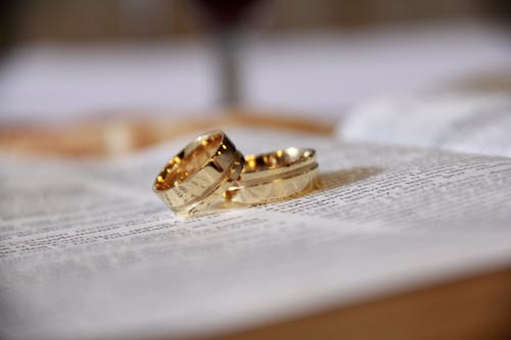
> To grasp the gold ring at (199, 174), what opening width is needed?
about 2.0cm
